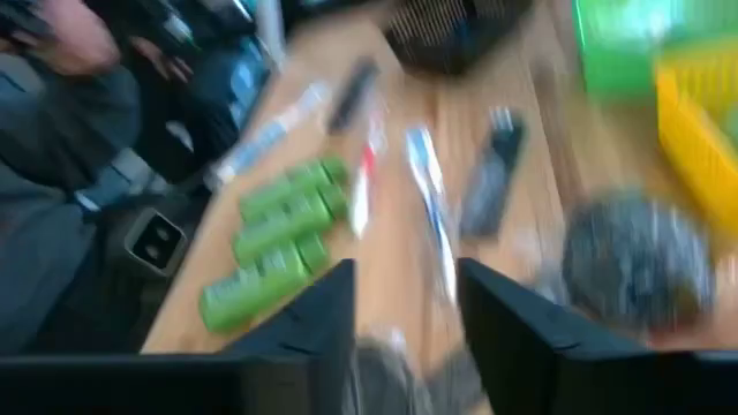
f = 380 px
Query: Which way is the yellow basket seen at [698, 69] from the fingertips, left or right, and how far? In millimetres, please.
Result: Right by 188 mm.
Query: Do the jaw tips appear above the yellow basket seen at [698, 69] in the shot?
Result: No.
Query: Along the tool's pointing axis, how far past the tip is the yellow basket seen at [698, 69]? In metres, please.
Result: Roughly 0.150 m.
